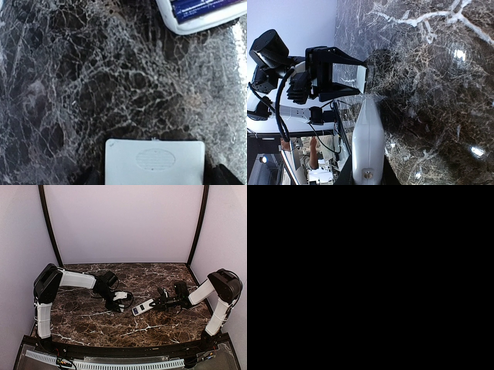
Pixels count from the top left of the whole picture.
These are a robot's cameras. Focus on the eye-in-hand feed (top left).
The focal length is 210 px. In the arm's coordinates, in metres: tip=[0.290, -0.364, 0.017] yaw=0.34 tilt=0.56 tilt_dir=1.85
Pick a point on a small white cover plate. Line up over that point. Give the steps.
Small white cover plate: at (154, 171)
Spot straight below the gripper: (157, 176)
Gap right in the image ≈ -0.001 m
Gap up in the image ≈ 0.003 m
Image right, in the arm's axes = (cos(yaw), sin(yaw)) = (cos(0.34), sin(0.34)) = (0.943, 0.333)
Image up, in the arm's axes = (-sin(yaw), cos(yaw)) = (-0.333, 0.943)
Move = gap right * image right + gap up * image up = -0.001 * (0.943, 0.333) + 0.003 * (-0.333, 0.943) = (-0.002, 0.002) m
Goal = tip + move = (0.290, -0.364) + (-0.002, 0.002) = (0.288, -0.362) m
Length of the move = sqrt((-0.002)^2 + 0.002^2) = 0.003 m
Lined up before moving (within 0.02 m)? 0.003 < 0.02, so yes
